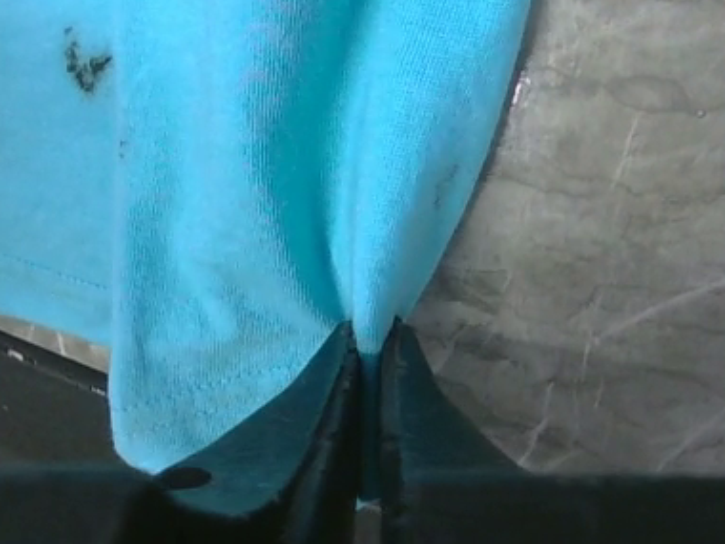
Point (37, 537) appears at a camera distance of 3.3 centimetres.
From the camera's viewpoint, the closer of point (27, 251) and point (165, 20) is point (165, 20).
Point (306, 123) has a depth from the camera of 12.9 centimetres.
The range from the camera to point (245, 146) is 12.8 centimetres.
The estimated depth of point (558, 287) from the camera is 13.3 centimetres.
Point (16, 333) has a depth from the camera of 19.9 centimetres.
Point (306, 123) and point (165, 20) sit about 3.3 centimetres from each other.
